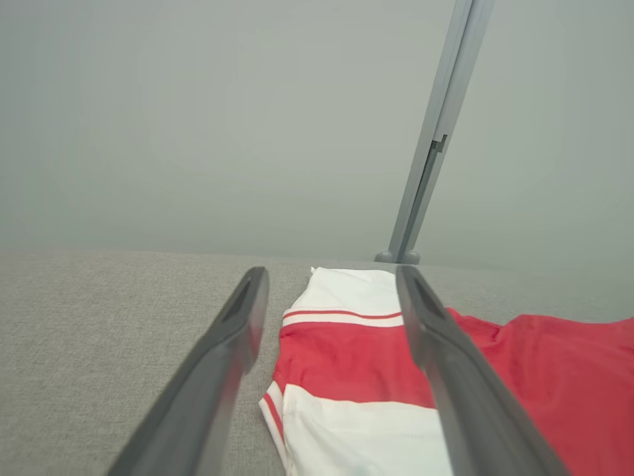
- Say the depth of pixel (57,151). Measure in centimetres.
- 59.1 centimetres
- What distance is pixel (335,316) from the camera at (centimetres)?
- 27.2 centimetres
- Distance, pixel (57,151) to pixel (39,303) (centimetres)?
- 43.6 centimetres
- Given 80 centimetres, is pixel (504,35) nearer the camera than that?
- yes
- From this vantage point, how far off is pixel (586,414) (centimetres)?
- 21.1 centimetres
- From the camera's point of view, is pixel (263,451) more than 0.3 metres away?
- no
